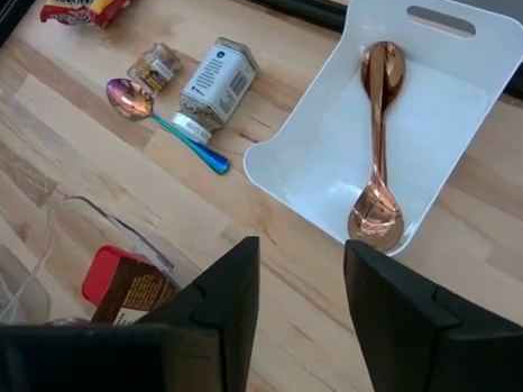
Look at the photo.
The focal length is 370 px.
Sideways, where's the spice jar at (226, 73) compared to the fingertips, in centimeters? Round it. left 6 cm
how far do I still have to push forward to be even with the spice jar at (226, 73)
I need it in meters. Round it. about 0.29 m
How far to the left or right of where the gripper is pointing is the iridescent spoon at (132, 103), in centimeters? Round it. left 17 cm
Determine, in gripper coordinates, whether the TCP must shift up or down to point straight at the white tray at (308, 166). down
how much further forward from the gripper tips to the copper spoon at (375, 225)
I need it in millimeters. about 144 mm
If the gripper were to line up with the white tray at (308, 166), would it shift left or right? right
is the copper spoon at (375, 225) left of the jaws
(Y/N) N
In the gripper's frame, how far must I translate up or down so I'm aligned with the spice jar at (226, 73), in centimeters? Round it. up 4 cm
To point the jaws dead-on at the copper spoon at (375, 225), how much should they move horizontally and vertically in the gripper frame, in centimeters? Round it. right 7 cm, down 6 cm
